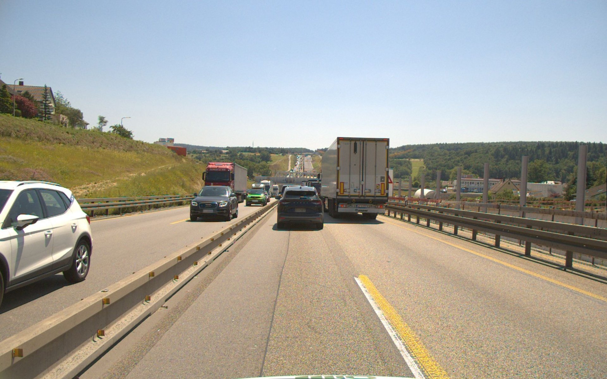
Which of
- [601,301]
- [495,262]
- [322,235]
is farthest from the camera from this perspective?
[322,235]

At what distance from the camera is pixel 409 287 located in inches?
315

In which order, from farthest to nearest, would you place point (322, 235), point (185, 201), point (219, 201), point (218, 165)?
point (218, 165) → point (185, 201) → point (219, 201) → point (322, 235)

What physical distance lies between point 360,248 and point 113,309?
9.10 metres

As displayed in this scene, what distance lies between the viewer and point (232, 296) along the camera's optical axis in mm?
7182

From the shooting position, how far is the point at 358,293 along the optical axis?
7433 mm

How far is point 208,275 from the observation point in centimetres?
893

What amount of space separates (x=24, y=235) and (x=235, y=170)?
45.4 metres

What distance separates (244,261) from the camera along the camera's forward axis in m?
10.5

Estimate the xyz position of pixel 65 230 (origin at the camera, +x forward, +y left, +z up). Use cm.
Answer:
(749, 356, -62)

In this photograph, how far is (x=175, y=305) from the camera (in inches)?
258

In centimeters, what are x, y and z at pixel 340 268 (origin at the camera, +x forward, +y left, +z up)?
(982, -61, -151)

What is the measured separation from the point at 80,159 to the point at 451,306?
6820 centimetres

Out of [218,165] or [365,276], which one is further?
[218,165]

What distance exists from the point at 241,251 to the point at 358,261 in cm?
303

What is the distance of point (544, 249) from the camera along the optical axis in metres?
13.9

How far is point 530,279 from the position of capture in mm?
9131

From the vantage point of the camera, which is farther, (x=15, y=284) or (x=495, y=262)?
(x=495, y=262)

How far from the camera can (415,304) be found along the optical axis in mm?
6899

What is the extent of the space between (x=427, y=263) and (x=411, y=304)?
418 cm

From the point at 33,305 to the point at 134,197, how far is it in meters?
25.6

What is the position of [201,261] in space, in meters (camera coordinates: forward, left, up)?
(9.30, 1.95, -1.31)

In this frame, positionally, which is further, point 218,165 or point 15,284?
point 218,165
